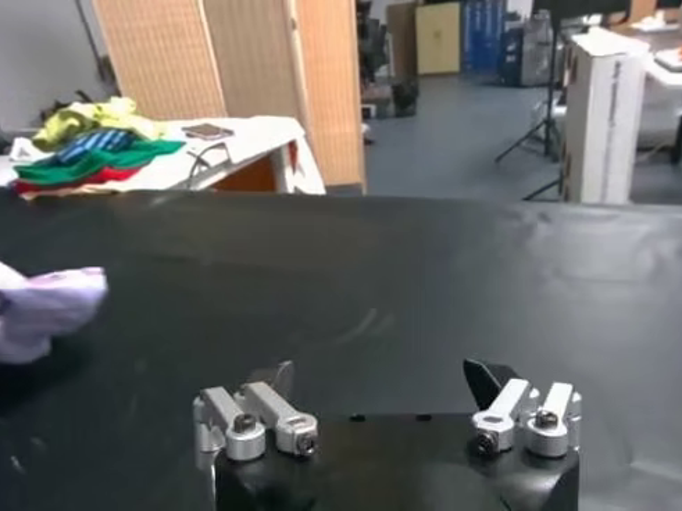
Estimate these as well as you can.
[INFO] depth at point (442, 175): 308.9 cm
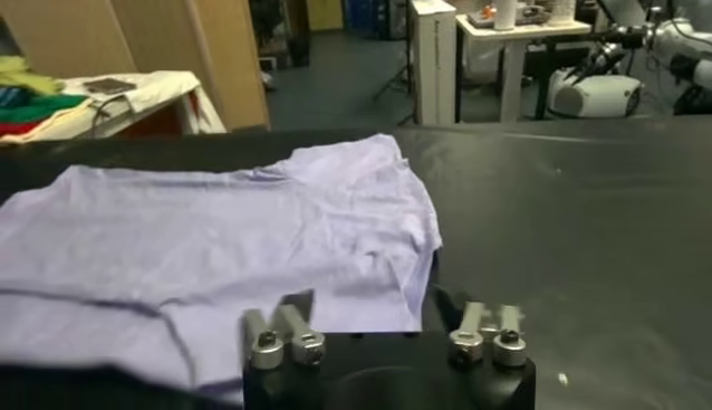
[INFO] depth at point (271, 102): 357.9 cm
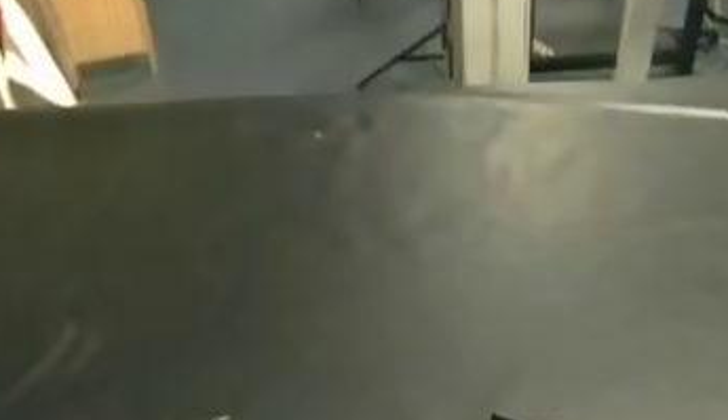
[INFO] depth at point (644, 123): 46.2 cm
